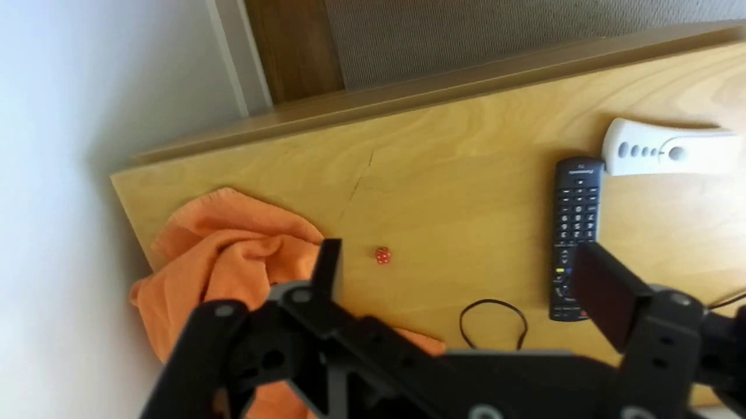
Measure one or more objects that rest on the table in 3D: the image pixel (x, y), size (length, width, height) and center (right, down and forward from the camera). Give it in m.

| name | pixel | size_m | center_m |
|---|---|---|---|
| white remote control | [629, 147] | [0.138, 0.056, 0.025] | [0.320, -0.068, 0.460] |

